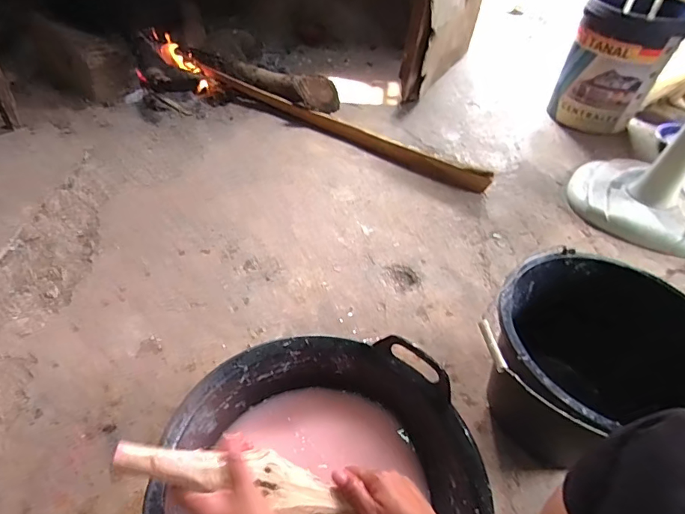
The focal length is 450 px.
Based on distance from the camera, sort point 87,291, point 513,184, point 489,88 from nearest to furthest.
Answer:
point 87,291 < point 513,184 < point 489,88

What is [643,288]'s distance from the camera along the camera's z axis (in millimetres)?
751

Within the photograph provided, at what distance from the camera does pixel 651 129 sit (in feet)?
5.013

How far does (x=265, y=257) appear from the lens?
103.8cm

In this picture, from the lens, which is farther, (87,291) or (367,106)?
(367,106)

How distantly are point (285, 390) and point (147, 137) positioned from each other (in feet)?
3.414

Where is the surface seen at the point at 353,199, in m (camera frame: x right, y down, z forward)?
(0.028, -0.156, 1.221)

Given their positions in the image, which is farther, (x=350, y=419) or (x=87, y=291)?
(x=87, y=291)

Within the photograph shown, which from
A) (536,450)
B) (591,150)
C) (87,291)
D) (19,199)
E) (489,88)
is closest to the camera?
(536,450)

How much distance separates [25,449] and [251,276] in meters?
0.510

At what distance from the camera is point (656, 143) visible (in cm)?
147.0

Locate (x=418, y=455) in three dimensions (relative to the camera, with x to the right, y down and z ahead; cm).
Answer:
(11.4, 30.1, 68.7)

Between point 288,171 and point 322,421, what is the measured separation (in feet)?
2.589

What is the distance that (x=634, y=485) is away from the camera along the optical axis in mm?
436

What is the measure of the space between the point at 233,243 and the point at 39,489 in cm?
60.1

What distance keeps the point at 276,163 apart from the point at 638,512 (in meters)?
1.133

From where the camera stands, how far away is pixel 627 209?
3.917 ft

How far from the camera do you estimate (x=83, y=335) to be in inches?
33.39

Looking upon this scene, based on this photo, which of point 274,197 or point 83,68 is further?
point 83,68

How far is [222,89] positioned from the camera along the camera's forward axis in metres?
1.615

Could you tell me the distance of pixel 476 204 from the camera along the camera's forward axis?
4.093 feet

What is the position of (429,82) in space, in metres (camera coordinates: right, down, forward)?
(0.307, -0.627, 1.626)

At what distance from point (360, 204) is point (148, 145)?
70.2 cm
